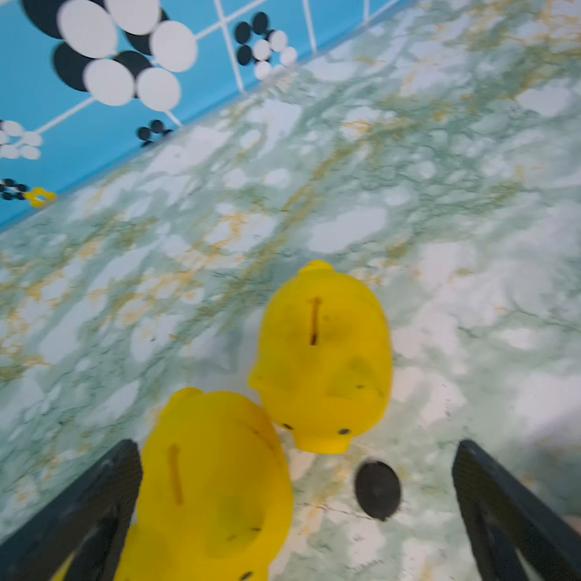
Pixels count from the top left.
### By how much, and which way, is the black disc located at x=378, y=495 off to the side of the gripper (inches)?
Lining my fingers up with the black disc located at x=378, y=495 takes a sideways move of 2.7 inches to the right.

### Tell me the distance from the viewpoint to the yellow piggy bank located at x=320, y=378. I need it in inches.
In camera coordinates, the yellow piggy bank located at x=320, y=378 has a depth of 7.5 inches.

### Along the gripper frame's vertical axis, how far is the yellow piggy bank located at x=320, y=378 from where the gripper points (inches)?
The gripper's vertical error to the yellow piggy bank located at x=320, y=378, expressed in its own frame, is 1.9 inches down.

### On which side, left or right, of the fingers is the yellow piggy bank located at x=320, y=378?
To line up with the yellow piggy bank located at x=320, y=378, the gripper must shift right.

